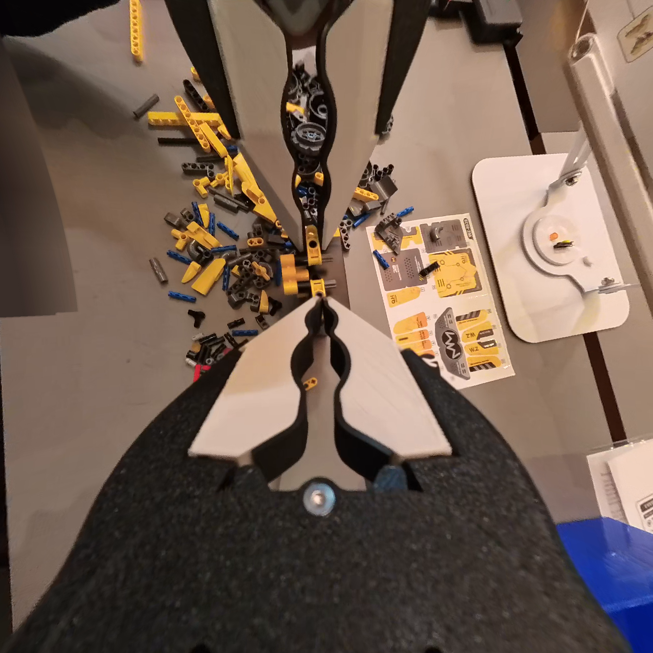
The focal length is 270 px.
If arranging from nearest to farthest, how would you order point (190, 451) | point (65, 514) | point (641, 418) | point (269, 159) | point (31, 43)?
point (190, 451) < point (269, 159) < point (65, 514) < point (31, 43) < point (641, 418)

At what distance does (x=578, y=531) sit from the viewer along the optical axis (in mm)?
270

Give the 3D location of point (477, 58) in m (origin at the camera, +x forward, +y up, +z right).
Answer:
(0.355, 0.347, 0.196)

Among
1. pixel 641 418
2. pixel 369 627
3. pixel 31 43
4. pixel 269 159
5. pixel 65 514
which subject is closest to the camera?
pixel 369 627

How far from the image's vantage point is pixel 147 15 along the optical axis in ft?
0.961

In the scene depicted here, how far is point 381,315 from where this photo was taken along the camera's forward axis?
0.947 feet

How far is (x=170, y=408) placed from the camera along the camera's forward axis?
0.075 m

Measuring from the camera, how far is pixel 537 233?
1.046 feet

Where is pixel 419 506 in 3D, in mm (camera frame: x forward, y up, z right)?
(51, -34, 17)

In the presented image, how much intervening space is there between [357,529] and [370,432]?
2.3cm

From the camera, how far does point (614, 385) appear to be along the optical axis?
0.320 meters

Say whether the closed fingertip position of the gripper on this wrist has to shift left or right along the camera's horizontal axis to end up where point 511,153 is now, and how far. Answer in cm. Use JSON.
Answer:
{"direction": "right", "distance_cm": 23.2}

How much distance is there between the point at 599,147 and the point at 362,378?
25.8 cm

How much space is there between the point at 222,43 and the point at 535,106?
1.467ft

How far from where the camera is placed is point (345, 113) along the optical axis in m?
0.117

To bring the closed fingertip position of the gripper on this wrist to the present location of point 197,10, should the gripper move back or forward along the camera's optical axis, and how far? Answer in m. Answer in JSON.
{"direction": "back", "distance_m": 0.059}

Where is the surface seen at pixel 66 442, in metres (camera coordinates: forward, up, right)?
(0.229, -0.097, -0.218)

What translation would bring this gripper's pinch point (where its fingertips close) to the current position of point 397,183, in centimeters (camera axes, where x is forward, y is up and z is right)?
(16.0, 14.9, 8.1)

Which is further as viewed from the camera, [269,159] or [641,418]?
[641,418]

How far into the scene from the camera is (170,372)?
24.9cm

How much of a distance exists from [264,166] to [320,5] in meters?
0.063

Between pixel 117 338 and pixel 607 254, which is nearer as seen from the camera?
pixel 117 338

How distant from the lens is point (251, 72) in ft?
0.344

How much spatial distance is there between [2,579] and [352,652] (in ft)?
1.413

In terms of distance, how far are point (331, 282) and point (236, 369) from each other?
0.089m

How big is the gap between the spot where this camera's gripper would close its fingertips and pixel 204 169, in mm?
221
